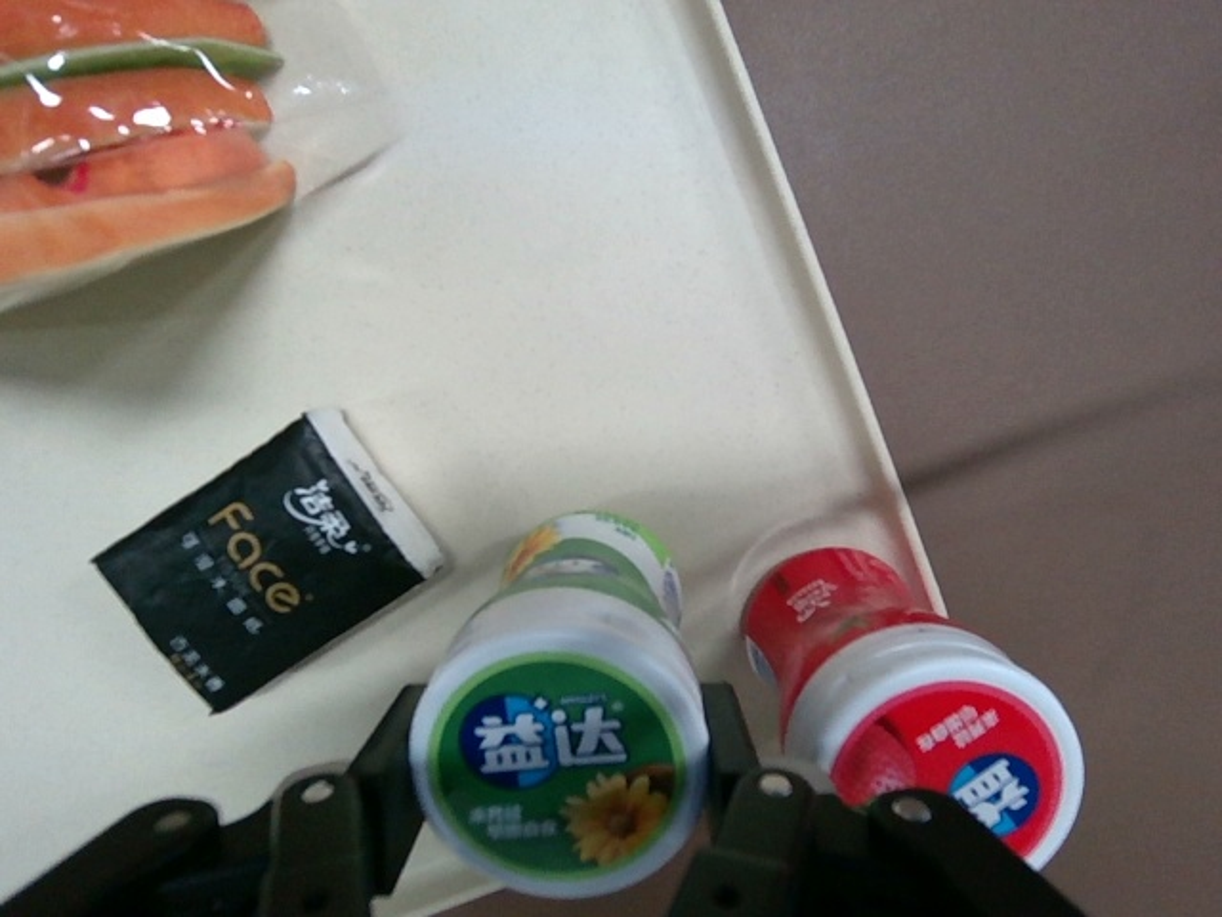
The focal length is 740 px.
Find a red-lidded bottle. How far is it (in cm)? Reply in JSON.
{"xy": [917, 717], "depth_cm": 13.9}
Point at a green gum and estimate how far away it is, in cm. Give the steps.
Pixel: (564, 734)
Edge pixels: (410, 739), (696, 682)
Size in the image = sqrt((696 - 410)^2 + (739 - 682)^2) = 292 px
Real size ≈ 5.0 cm
Distance = focal length * real size / size in the image = 740 * 5.0 / 292 = 12.7 cm
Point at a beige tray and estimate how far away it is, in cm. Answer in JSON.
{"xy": [575, 325], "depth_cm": 21.0}
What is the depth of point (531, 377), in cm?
21.2
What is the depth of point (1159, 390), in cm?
21.3
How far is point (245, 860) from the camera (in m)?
0.10
